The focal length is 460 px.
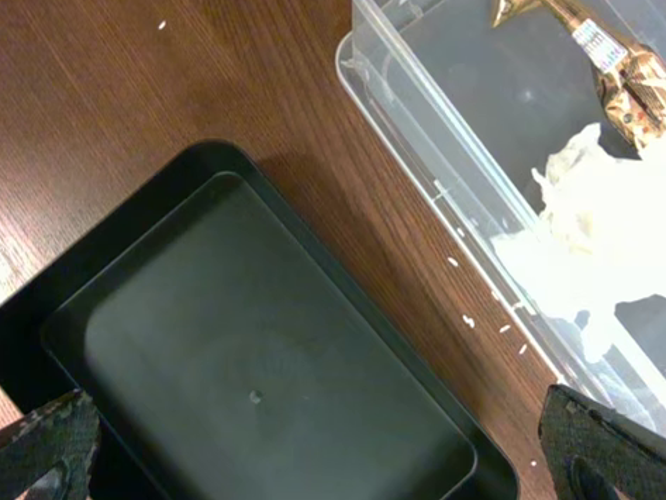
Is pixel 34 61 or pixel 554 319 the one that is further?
pixel 34 61

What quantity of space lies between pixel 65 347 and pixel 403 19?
311 millimetres

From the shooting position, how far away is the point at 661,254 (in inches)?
10.64

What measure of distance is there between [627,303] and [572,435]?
10.04 inches

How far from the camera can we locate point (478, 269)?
29.7cm

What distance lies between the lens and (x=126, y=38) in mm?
306

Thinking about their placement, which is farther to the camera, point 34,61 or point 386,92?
point 34,61

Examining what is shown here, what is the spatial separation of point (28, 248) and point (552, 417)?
32.0 cm

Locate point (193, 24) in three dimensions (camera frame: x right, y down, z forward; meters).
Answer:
(-0.095, -0.153, 0.307)

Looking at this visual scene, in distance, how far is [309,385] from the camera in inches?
11.46

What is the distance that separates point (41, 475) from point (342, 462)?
240mm

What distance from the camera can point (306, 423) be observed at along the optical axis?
290 millimetres

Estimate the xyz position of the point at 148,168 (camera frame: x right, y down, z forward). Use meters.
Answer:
(-0.122, -0.054, 0.300)

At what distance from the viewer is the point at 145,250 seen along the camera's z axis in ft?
0.970

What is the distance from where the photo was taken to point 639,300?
0.966ft

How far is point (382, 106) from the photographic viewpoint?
30.0 cm
